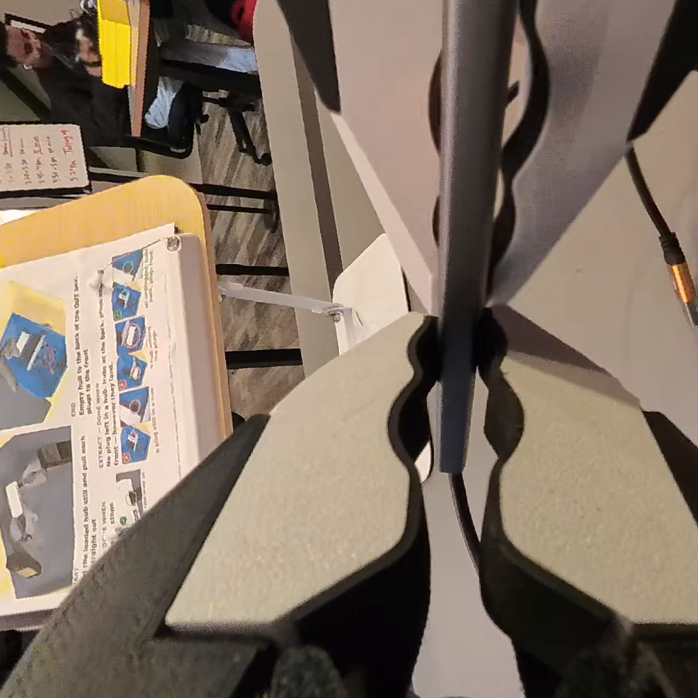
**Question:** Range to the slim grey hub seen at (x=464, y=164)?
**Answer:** 8.1 centimeters.

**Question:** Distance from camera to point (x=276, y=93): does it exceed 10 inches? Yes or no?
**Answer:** Yes.

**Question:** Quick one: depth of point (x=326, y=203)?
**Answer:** 65.7 centimeters.

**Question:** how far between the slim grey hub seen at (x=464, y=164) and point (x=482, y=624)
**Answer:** 40.6 centimeters.

